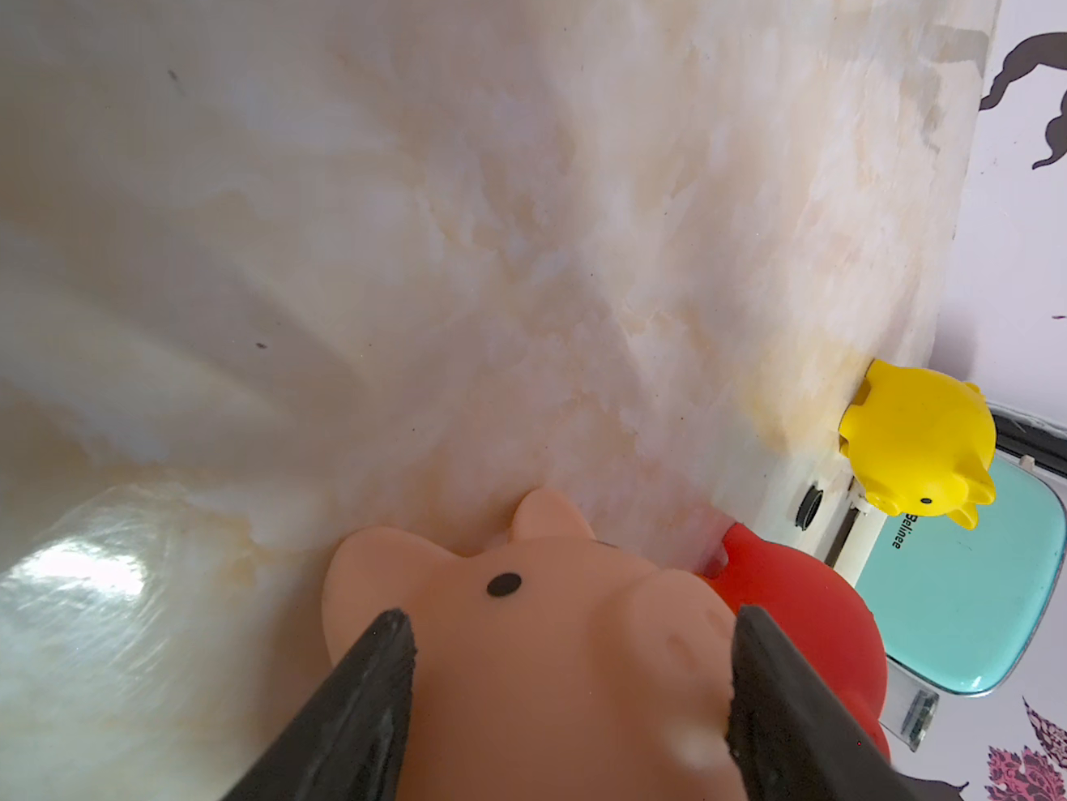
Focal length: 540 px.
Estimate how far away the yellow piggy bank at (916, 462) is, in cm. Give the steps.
Real size ≈ 10.9 cm
Edge pixels: (908, 512), (932, 371)
Size in pixels = √((932 - 908)² + (512 - 371)²) = 143 px
Depth = focal length · real size / size in pixels = 540 · 10.9 / 143 = 41.2 cm
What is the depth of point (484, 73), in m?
0.109
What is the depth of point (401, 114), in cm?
10.0
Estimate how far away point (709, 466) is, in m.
0.275
